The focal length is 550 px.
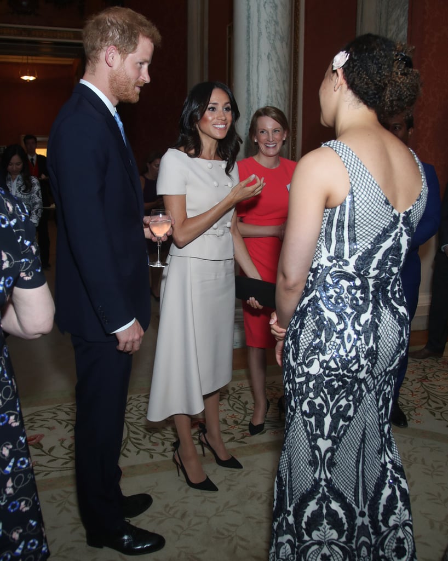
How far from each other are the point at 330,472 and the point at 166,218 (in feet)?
3.66

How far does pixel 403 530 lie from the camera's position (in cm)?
169

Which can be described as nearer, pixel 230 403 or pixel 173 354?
pixel 173 354

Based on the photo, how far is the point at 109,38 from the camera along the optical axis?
5.89 ft

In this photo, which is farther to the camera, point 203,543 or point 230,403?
point 230,403

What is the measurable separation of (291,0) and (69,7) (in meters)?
7.45

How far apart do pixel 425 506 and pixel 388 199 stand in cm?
166

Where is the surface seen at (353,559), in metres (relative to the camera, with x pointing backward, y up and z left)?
(-1.65, -0.84, -0.39)

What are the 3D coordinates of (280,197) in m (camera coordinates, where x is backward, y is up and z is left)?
(-3.13, 0.47, -0.32)

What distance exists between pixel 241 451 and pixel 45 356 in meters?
2.19

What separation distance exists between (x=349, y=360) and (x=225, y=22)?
6628 millimetres

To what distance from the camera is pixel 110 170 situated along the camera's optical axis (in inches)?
71.9

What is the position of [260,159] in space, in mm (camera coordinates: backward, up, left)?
(-3152, 696, -212)

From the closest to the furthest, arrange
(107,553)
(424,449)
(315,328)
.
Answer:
(315,328), (107,553), (424,449)

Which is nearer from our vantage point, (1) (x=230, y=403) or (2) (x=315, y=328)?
(2) (x=315, y=328)

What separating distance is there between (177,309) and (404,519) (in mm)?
1253

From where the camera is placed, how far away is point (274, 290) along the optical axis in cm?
240

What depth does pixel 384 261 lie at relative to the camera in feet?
5.09

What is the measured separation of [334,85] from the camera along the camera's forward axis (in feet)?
5.12

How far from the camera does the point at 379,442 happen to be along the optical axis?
1.71m

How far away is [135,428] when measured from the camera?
3230 mm

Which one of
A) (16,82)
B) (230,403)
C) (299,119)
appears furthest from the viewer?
(16,82)

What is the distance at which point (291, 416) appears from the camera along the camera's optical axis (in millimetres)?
1660
